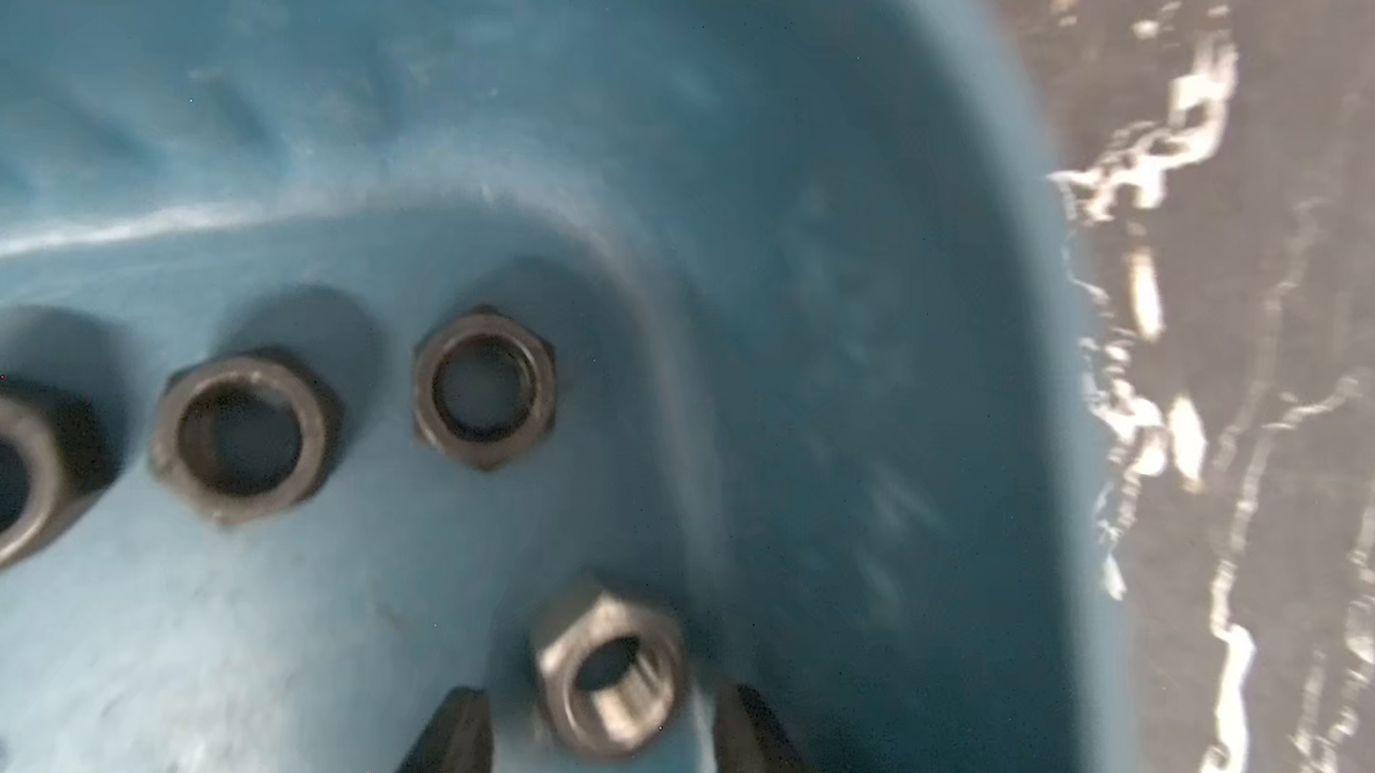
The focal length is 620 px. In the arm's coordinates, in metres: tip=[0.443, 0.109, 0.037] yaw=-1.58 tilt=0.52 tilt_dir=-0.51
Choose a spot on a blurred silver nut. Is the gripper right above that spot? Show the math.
Blurred silver nut: at (609, 679)
Where the gripper would land: (596, 689)
Gap right in the image ≈ 0.003 m
Gap up in the image ≈ -0.001 m
Image right, in the arm's axes = (cos(yaw), sin(yaw)) = (cos(-1.58), sin(-1.58)) = (-0.009, -1.000)
Image up, in the arm's axes = (-sin(yaw), cos(yaw)) = (1.000, -0.009)
Move = gap right · image right + gap up · image up = 0.003 · (-0.009, -1.000) + (-0.001) · (1.000, -0.009) = (-0.001, -0.003) m
Target = tip + move = (0.443, 0.109) + (-0.001, -0.003) = (0.442, 0.106) m
Distance to move = √((-0.001)² + (-0.003)²) = 0.003 m
Lined up (within 0.02 m)? 0.003 < 0.02, so yes
